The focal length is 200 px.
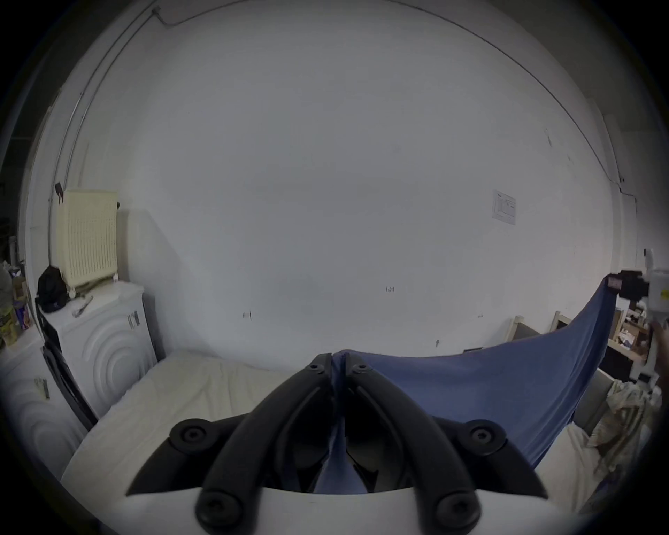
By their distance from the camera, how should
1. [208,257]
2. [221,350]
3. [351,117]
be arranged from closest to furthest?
[351,117] → [208,257] → [221,350]

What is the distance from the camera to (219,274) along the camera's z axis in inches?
31.38

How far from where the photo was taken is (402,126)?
0.717 meters

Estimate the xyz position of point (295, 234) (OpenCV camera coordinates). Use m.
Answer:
(-0.157, -0.135, 0.785)

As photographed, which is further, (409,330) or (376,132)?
(409,330)

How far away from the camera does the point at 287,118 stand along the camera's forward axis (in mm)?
682

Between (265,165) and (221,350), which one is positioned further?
(221,350)

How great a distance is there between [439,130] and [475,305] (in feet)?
3.067

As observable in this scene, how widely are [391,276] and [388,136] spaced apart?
624 mm

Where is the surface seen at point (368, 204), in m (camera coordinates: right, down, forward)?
(0.138, -0.262, 0.779)

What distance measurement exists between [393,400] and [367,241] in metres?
0.769

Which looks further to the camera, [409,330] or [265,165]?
[409,330]

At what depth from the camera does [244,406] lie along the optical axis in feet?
1.915

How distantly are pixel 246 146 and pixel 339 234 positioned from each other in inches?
22.36

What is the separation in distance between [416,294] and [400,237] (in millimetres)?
277

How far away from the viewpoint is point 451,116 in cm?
71.0

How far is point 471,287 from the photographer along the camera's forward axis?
0.885 metres

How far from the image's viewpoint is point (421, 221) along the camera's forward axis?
80.7 cm

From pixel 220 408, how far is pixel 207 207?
83.3 cm

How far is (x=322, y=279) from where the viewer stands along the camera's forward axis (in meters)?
0.825

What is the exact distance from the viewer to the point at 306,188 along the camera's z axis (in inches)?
29.63

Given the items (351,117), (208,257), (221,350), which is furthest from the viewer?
(221,350)

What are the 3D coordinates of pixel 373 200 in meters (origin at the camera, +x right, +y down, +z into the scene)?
(0.159, -0.281, 0.777)
